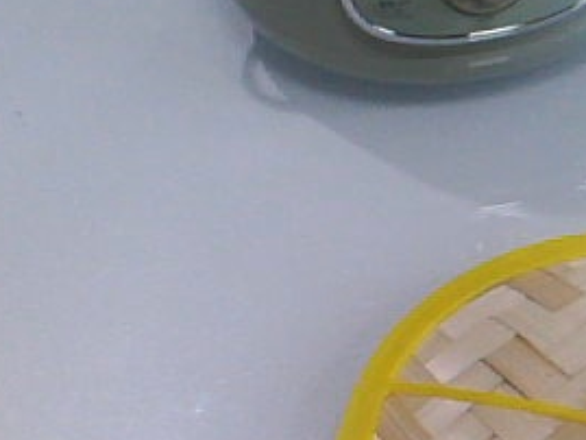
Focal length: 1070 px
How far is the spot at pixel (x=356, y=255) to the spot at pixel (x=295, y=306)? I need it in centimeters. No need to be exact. It comes to 4 centimeters.
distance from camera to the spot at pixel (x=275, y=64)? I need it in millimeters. Around 576 millimeters.
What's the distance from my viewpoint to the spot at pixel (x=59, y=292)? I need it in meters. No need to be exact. It's about 0.48 meters away.
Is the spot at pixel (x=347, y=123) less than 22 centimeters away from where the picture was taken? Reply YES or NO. NO
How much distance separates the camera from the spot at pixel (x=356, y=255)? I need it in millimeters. Close to 471 millimeters.
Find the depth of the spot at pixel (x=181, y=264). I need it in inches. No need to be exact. Somewhere near 19 inches.
